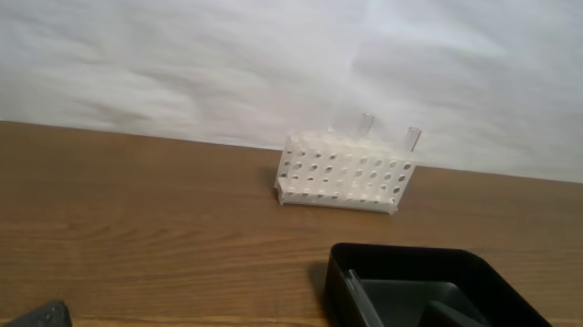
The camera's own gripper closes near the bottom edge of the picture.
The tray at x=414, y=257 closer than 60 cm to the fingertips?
Yes.

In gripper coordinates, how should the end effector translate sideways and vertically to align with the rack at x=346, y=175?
13.2 cm right / 12.2 cm down.

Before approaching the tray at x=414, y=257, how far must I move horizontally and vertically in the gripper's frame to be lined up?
17.8 cm right / 15.7 cm down.

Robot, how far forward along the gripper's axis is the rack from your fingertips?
38.3 cm.

